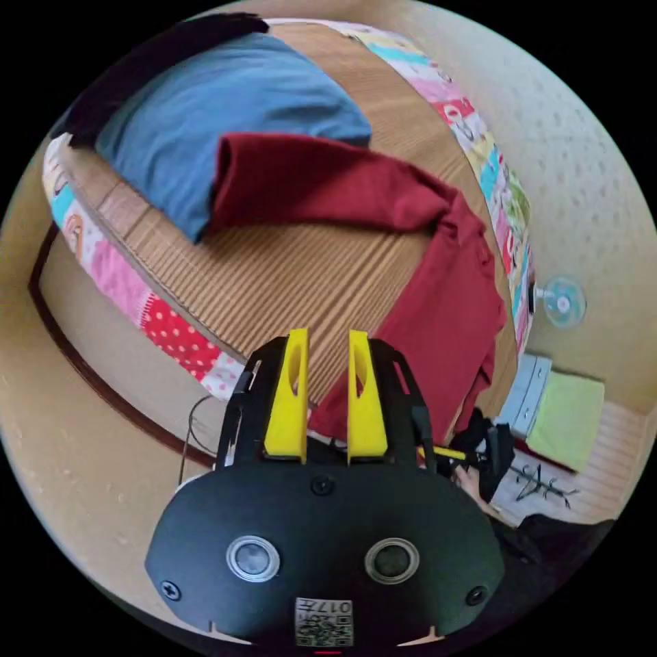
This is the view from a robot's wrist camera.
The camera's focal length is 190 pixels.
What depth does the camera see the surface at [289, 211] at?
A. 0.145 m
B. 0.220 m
B.

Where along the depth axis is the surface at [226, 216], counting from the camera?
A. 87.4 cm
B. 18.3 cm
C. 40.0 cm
B.

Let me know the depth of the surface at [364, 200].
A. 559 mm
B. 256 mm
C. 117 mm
B.

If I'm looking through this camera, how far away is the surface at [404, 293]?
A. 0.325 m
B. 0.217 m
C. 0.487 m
A.

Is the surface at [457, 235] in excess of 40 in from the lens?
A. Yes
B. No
B.

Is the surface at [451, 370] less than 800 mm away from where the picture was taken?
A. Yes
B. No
A.

